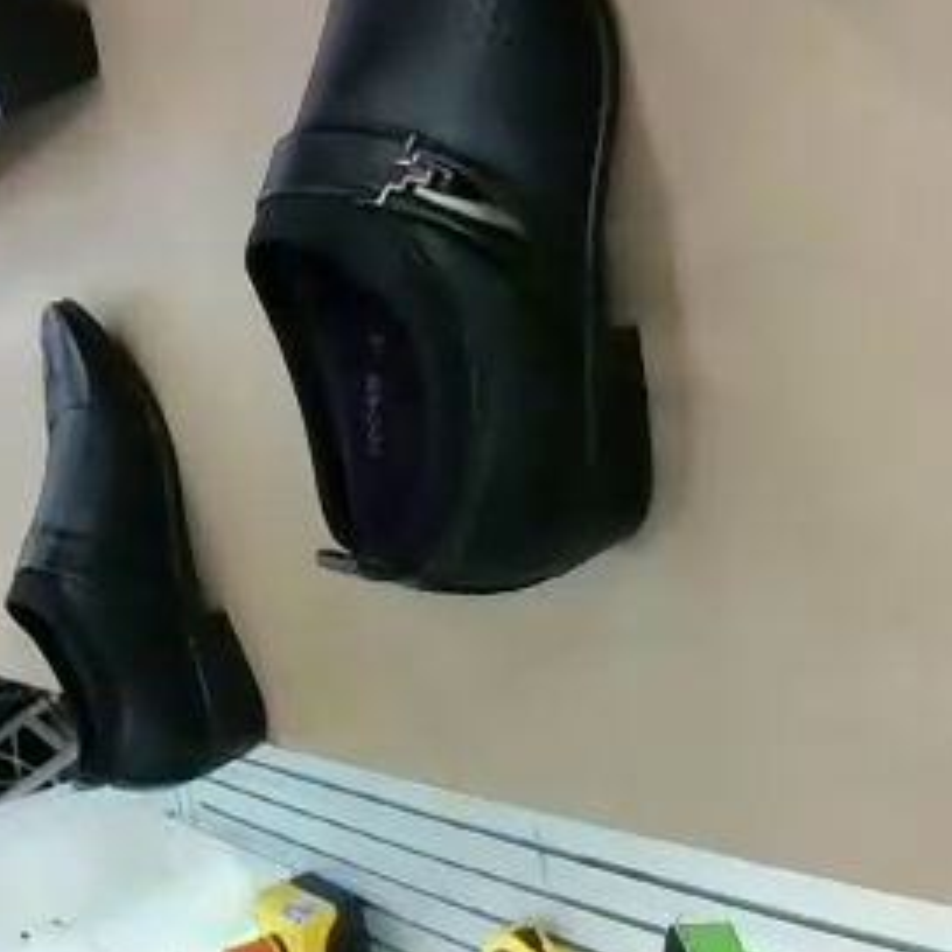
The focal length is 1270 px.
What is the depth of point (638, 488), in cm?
39.1
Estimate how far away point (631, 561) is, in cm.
41.4
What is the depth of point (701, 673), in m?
0.400
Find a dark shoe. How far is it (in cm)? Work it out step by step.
Location: (148, 663)
Opposite edges: (46, 401), (180, 781)
Size in the image = sqrt((180 - 46)^2 + (781 - 401)^2) = 403 px
Physical size: about 21.9 cm
Distance = focal length * physical size / size in the image = 1270 * 21.9 / 403 = 69.0 cm
